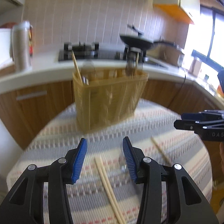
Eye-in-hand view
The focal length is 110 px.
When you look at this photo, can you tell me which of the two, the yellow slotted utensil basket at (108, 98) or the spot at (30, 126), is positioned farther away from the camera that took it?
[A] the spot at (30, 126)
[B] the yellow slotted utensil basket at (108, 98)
[A] the spot at (30, 126)

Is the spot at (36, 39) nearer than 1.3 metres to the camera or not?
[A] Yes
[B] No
[A] Yes

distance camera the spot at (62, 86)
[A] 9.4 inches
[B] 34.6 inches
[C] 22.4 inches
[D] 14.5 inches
[D] 14.5 inches

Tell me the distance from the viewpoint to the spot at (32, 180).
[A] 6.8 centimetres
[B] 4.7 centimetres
[B] 4.7 centimetres

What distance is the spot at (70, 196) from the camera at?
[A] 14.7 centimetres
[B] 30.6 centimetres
[A] 14.7 centimetres

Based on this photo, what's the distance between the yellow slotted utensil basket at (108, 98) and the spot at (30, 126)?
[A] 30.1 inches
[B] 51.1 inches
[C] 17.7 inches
[C] 17.7 inches

